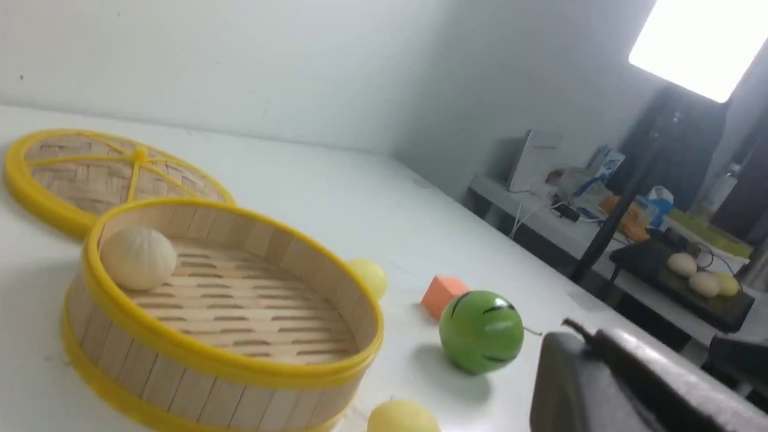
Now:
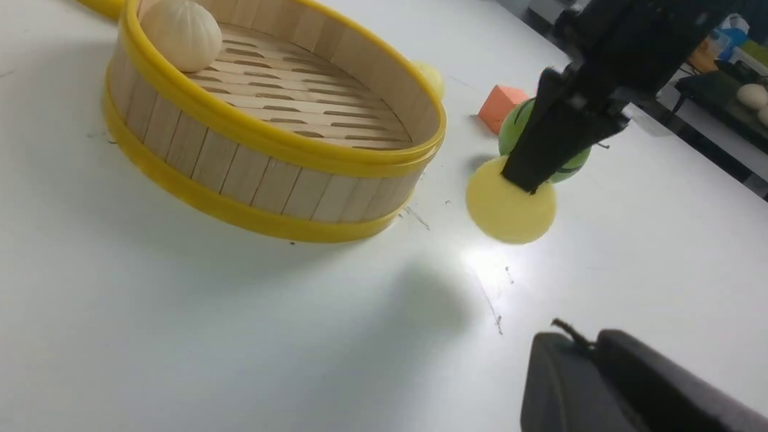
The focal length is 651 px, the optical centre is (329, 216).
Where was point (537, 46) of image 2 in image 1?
[477, 228]
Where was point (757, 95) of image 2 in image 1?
[686, 264]
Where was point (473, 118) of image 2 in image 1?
[416, 307]
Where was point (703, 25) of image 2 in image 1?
moved
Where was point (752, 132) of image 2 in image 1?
[685, 299]
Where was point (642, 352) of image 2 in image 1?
on the gripper
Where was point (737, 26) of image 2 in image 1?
[662, 196]
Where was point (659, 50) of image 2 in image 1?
moved
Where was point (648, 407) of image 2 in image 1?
on the gripper
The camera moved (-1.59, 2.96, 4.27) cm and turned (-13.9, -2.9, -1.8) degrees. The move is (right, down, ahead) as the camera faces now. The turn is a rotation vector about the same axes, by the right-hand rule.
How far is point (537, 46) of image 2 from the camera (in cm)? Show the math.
Match in image 1: (477, 228)
Lens distortion: small
With the camera's turn undone = (477, 228) rotated by (13.9, 2.9, 1.8) degrees = (518, 72)
Parallax in y = 72 - 46 = 26 px
Pixels from centre = 72 - 216 = -144 px
Depth = (focal length * move down - pixels from centre * move ahead) / parallax = (651 * 2.96 - (-144) * 4.27) / 26 = (1926.96 - (-614.88)) / 26 = 2541.84 / 26 = 97.8 cm
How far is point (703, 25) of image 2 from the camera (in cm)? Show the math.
Match in image 1: it moved, so can't triangulate
Estimated depth: about 31.3 cm
